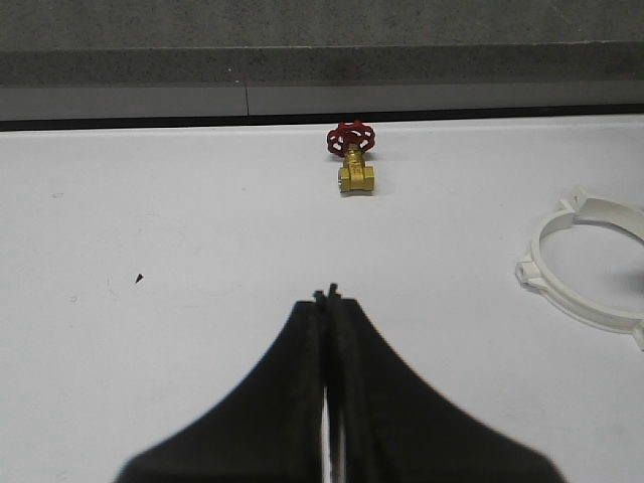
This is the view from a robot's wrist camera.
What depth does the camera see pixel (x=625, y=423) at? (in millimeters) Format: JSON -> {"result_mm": 329}
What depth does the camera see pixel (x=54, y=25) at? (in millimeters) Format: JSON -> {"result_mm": 549}
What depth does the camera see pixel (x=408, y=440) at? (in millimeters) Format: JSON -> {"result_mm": 64}
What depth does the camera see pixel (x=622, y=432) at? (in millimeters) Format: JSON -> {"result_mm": 324}
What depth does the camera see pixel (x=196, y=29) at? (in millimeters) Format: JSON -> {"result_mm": 544}
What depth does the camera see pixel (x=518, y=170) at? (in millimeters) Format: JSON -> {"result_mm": 526}
